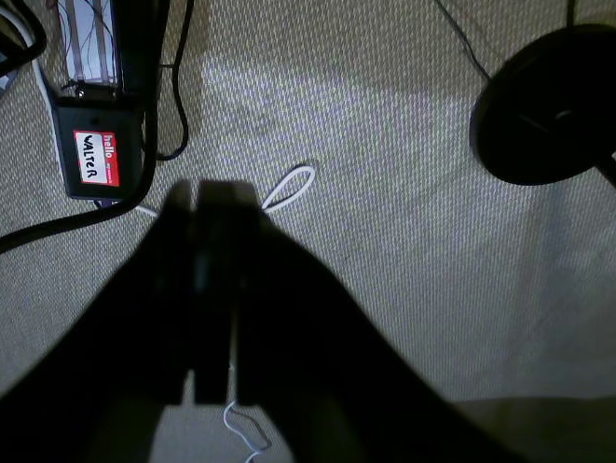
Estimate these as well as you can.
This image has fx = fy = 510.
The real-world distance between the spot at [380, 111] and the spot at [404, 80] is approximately 1.1 in.
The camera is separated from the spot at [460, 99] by 17.2 in.
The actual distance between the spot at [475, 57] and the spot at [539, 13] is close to 1.9 in.
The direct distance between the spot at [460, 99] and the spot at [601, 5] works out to 4.2 in.
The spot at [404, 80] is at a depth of 16.5 in.
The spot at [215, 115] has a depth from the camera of 16.0 in.
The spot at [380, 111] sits 16.9 in from the camera.
